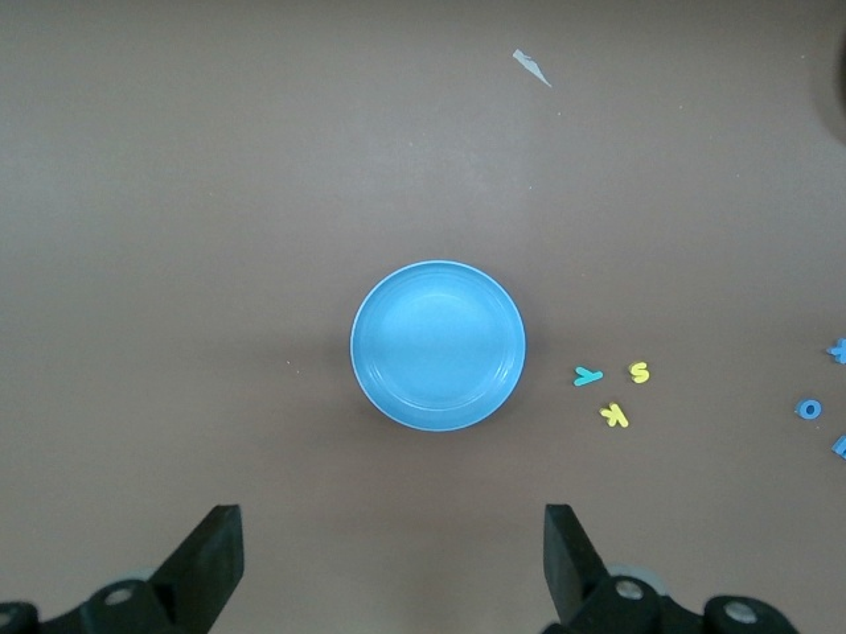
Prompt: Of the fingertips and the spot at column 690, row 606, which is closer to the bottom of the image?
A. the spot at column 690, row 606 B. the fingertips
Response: A

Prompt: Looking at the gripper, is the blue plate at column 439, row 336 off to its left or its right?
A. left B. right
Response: B

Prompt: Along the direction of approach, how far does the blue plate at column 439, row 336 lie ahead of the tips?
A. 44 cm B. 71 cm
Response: A

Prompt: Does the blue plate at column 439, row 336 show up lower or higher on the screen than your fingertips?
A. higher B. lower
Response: A

